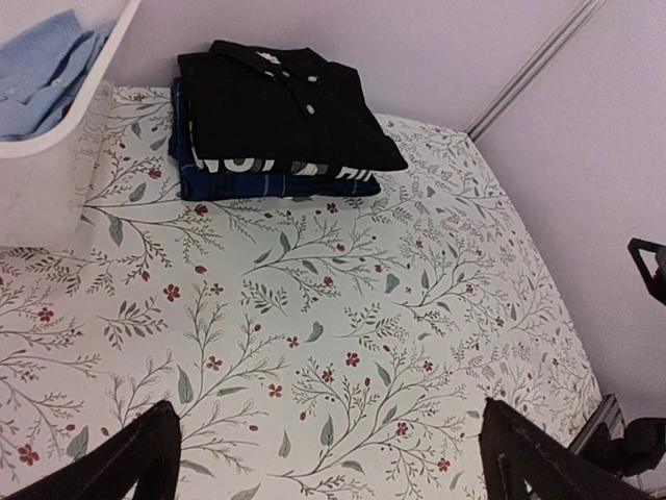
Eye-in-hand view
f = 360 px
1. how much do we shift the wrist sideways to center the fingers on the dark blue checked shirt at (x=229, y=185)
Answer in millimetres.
114 millimetres left.
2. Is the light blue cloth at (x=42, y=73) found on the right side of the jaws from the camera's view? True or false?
False.
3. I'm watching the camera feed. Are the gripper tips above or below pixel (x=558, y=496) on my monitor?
Above.
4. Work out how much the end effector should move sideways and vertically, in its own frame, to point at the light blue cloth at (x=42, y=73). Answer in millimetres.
309 millimetres left, 140 millimetres up.
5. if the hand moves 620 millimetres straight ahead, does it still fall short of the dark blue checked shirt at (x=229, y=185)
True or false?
False.
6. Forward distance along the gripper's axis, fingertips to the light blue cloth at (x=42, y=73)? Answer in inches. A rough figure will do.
10 inches.
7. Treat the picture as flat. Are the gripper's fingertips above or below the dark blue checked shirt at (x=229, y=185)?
Below.
